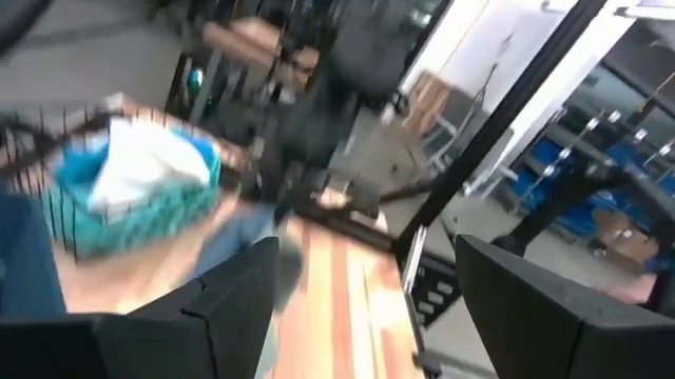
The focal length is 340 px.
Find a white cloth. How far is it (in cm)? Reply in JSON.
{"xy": [155, 159], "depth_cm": 47.6}
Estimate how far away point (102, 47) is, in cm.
263.7
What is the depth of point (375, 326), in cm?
63.1
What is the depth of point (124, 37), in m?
2.981
